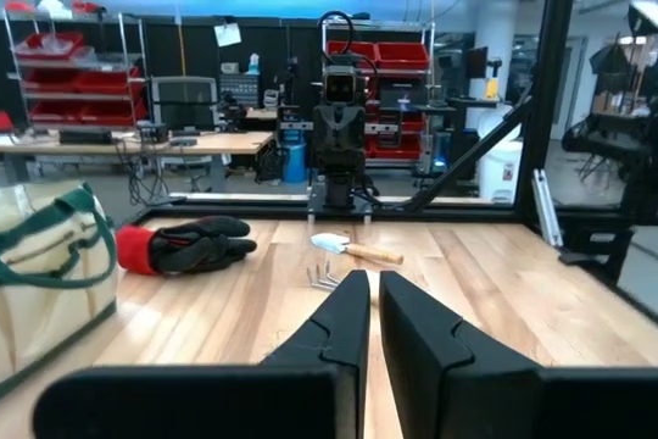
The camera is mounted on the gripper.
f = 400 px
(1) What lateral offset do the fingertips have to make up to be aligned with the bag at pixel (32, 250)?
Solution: 0.26 metres left
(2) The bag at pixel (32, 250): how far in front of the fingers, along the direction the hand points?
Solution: 0.20 metres
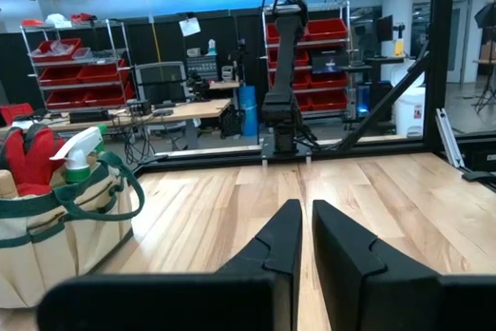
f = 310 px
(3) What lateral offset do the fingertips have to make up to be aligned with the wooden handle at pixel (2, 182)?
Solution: 0.30 metres left
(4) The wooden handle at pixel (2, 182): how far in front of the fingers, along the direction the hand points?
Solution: 0.19 metres
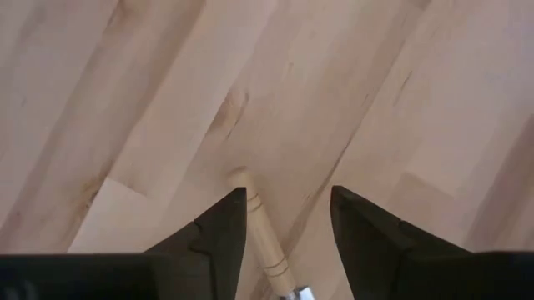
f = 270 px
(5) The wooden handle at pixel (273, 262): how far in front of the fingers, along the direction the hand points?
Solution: 0.05 metres
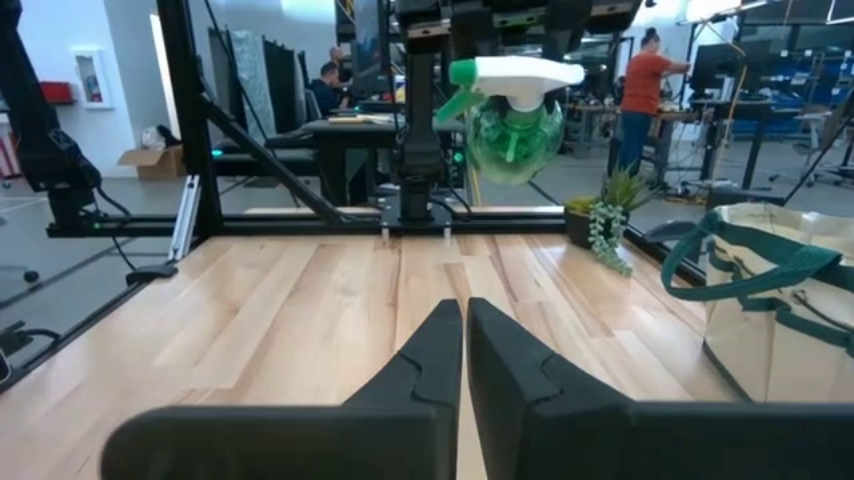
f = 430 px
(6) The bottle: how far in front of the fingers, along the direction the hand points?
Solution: 0.26 metres
